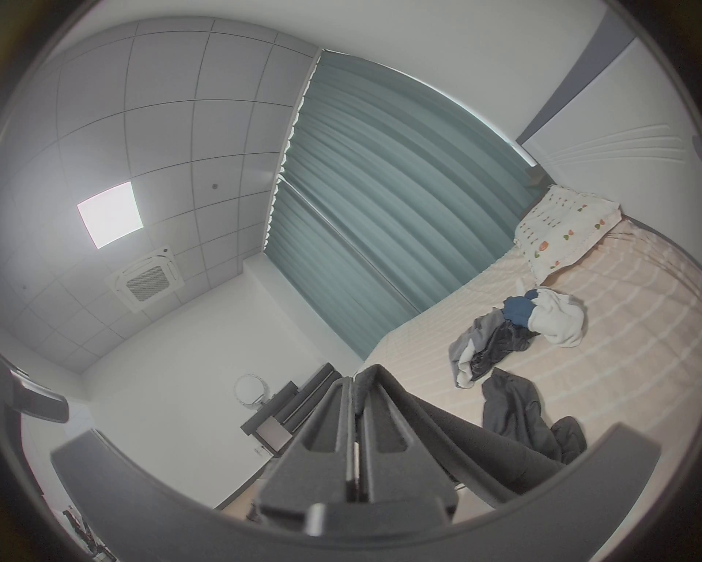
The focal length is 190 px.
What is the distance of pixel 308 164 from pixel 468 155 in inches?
67.72

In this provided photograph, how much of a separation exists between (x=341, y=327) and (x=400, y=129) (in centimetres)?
284.2

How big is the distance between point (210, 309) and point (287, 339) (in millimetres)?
1501

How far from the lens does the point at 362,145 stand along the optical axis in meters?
1.580

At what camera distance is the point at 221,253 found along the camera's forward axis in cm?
267.5

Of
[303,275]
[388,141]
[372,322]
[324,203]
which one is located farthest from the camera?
[303,275]

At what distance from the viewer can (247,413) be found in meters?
2.315

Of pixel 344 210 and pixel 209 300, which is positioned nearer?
pixel 344 210

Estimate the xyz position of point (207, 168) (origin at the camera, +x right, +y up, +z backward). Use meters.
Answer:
(-1.518, 1.200, -1.526)

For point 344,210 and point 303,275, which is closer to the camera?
point 344,210

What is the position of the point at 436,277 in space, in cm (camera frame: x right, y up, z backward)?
(86.2, 3.5, -179.1)

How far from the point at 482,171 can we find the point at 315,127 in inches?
68.60

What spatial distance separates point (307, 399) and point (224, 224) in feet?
9.221

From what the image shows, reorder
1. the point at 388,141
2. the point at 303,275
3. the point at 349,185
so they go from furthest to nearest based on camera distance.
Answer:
1. the point at 303,275
2. the point at 349,185
3. the point at 388,141

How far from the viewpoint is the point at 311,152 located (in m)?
1.933

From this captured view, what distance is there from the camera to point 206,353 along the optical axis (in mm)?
2502

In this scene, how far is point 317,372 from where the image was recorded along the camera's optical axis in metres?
2.912

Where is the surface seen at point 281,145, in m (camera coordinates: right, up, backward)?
(-0.879, 1.737, -2.022)

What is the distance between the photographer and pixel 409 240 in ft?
5.884

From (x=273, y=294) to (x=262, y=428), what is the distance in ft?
7.038

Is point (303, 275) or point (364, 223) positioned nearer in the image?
point (364, 223)

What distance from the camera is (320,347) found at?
10.087ft

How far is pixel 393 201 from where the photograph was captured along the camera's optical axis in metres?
1.696
